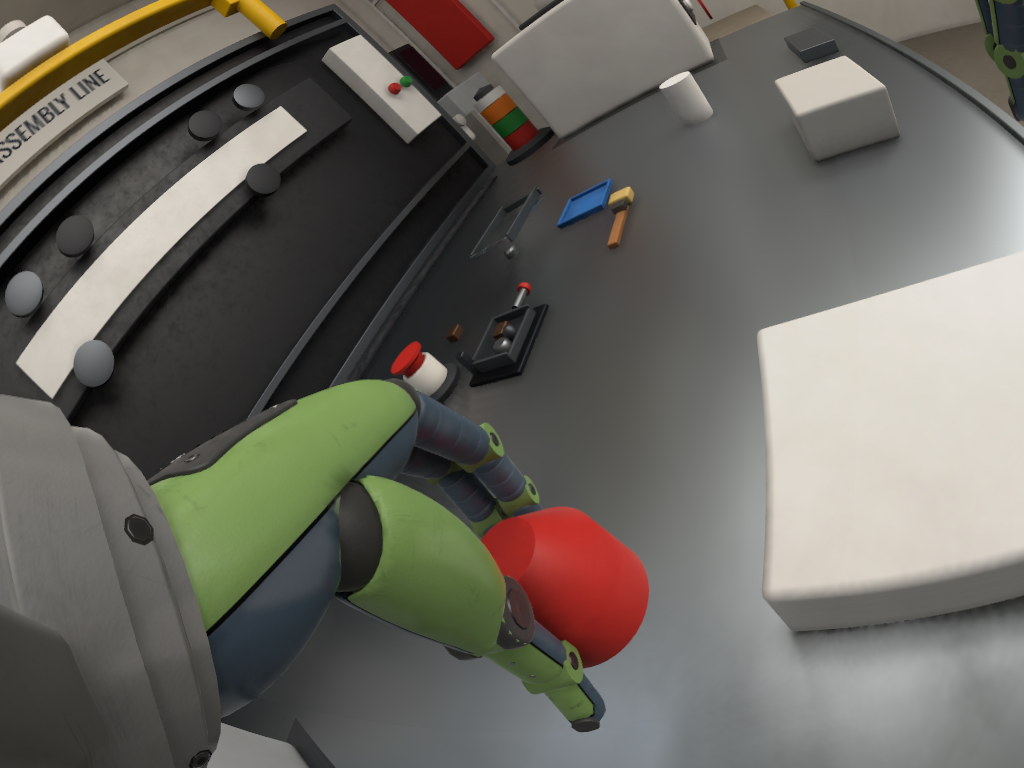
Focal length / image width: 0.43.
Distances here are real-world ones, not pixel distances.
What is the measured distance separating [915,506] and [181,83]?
232.8 centimetres

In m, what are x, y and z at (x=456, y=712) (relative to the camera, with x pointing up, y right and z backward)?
(-0.383, -0.065, -0.415)

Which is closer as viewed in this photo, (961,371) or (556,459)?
(961,371)

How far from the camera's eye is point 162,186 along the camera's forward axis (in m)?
1.11

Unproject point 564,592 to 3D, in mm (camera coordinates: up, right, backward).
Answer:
(-68, 17, -133)

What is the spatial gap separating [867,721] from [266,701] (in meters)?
0.99

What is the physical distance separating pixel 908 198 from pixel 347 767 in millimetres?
1122

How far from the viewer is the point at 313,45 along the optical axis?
1.70m

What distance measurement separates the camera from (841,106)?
18.54 inches

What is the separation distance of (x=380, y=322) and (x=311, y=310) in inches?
11.60

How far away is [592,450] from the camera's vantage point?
556 millimetres

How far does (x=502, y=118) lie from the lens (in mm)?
2002

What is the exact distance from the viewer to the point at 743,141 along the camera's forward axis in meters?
0.78

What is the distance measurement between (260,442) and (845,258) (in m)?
0.62

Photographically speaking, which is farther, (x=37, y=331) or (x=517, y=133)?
(x=517, y=133)

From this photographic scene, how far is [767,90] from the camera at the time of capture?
85.3 cm

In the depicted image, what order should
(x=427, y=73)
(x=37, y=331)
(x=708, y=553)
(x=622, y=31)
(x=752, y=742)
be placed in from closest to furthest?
(x=752, y=742) → (x=708, y=553) → (x=37, y=331) → (x=622, y=31) → (x=427, y=73)

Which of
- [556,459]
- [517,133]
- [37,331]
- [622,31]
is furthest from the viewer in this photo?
[517,133]

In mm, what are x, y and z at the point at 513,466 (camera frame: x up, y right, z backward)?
(-35, 1, -185)

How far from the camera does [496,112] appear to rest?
1972 millimetres

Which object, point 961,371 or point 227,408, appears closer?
point 961,371

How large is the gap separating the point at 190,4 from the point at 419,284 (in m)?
1.83

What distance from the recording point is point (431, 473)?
0.18m
